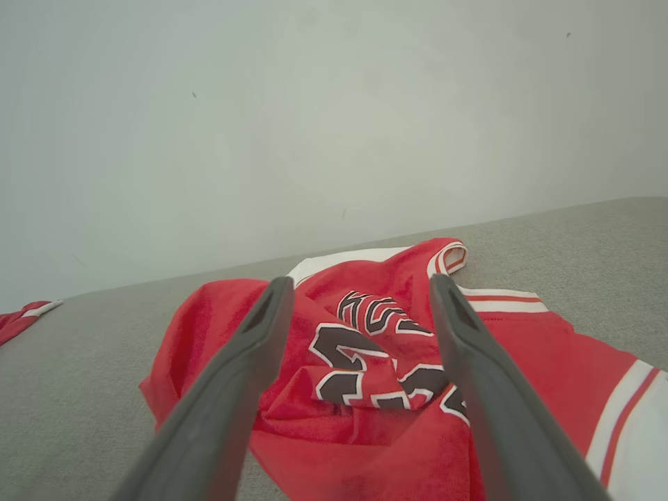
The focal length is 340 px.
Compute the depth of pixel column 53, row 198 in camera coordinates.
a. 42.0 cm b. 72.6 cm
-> b
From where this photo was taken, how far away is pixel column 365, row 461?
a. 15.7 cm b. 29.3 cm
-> a
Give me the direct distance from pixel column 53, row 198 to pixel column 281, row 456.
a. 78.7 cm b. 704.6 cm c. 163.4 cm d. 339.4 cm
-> a
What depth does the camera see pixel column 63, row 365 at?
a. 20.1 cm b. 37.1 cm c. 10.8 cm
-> b
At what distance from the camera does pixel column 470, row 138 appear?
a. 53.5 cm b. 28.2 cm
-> a
